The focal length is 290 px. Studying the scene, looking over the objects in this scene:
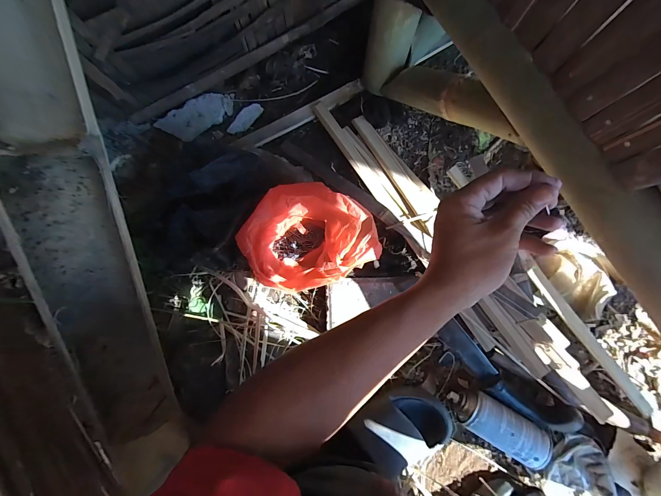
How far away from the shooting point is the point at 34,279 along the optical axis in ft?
0.932

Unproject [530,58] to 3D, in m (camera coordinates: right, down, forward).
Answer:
(0.188, -0.178, 0.273)

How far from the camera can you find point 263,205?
0.457 metres

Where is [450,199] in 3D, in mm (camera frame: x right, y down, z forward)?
(108, -44, 259)

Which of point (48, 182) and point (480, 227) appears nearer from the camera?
point (480, 227)

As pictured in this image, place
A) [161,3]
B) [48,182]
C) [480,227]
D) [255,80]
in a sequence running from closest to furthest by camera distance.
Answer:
1. [480,227]
2. [48,182]
3. [161,3]
4. [255,80]

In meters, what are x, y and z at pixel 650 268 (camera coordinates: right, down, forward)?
(0.293, 0.018, 0.265)

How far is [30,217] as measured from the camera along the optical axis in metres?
0.285

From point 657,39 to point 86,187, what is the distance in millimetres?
491

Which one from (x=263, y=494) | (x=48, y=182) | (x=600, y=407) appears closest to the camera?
(x=263, y=494)

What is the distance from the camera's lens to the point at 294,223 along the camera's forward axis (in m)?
0.525

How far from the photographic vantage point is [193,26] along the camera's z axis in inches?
16.98

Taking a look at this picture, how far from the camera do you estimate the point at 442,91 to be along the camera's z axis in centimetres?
39.3

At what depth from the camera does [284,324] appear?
1.759 feet

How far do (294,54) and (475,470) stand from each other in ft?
2.739

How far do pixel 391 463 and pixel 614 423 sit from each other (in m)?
0.375

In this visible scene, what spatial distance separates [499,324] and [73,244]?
0.573m

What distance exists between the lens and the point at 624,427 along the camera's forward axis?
0.472m

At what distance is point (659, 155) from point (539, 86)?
11.2 centimetres

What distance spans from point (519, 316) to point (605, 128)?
0.311 m

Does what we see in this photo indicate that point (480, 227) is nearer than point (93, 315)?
Yes

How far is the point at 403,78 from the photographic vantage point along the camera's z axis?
18.53 inches

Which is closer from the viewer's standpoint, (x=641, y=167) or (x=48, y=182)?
(x=641, y=167)
